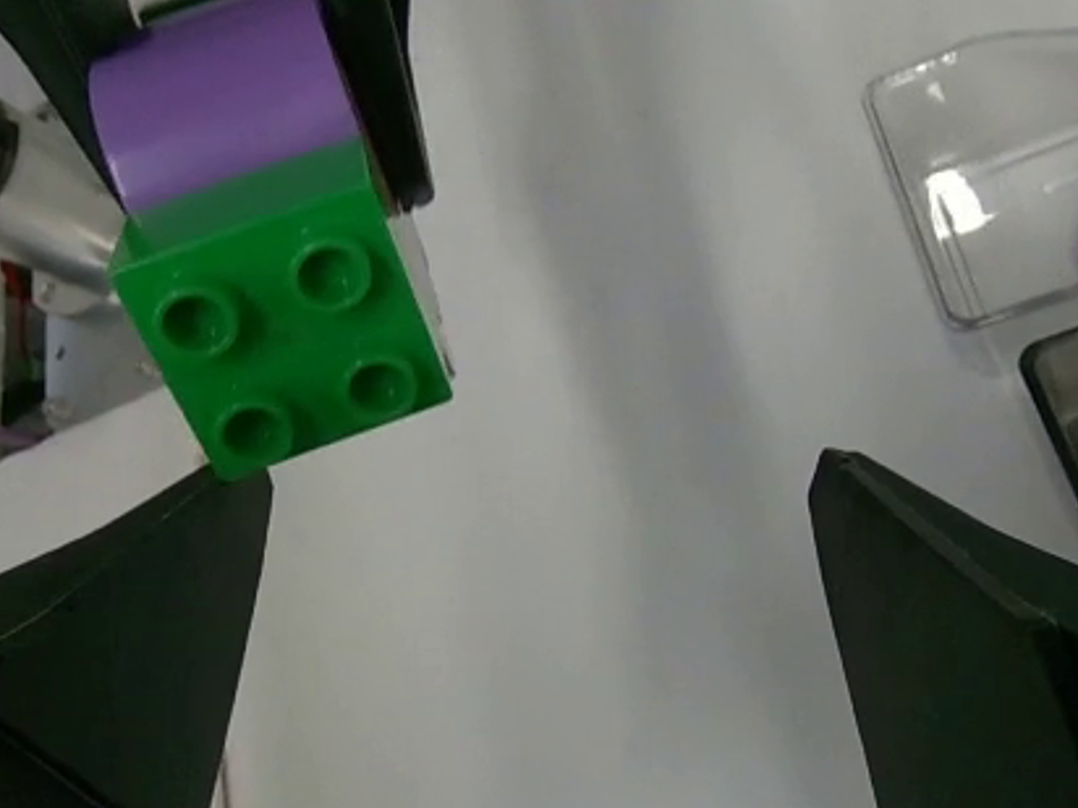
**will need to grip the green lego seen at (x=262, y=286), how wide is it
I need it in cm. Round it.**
I'd say 3 cm.

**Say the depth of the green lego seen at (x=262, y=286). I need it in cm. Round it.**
It's roughly 12 cm from the lens.

